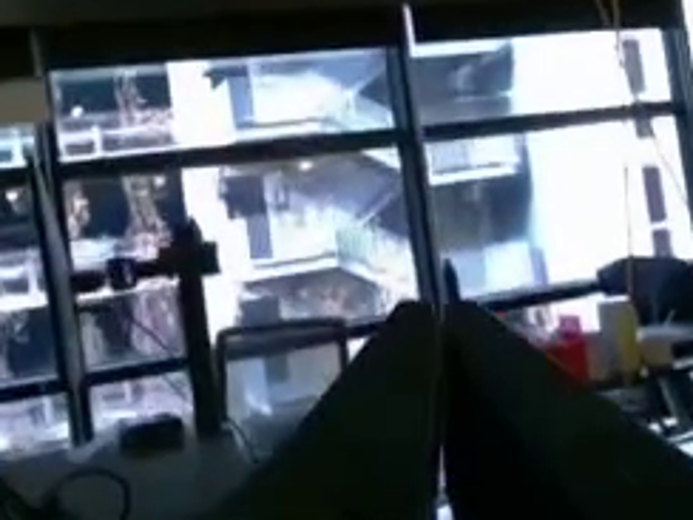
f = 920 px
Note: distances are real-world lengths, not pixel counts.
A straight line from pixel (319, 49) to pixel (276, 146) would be 43 cm long.
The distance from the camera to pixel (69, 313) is 349 cm.
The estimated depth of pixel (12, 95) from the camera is 338 cm.
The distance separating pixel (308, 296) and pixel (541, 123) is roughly 126 cm.
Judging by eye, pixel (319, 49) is 371 cm from the camera.
